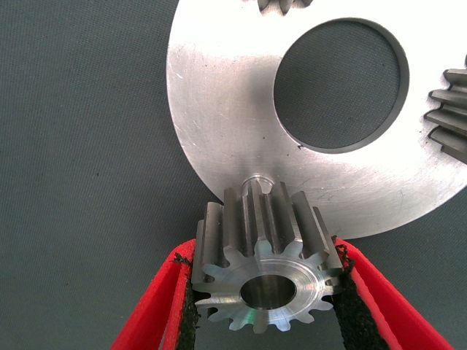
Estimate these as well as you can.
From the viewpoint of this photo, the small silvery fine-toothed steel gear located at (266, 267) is 0.074 meters away.
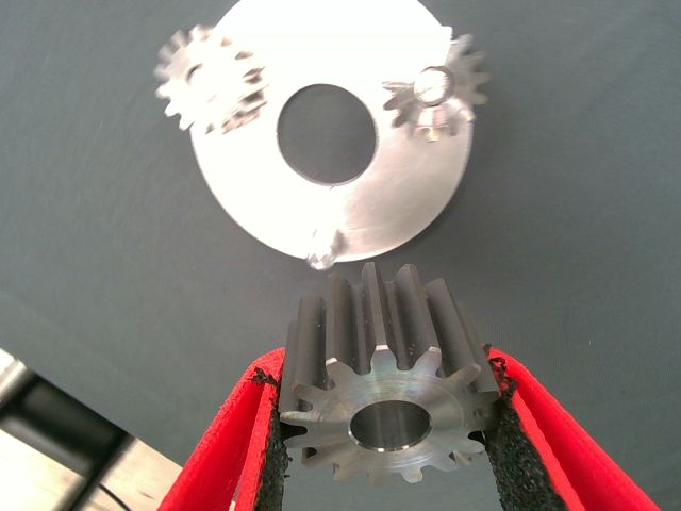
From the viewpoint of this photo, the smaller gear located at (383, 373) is 0.071 meters away.
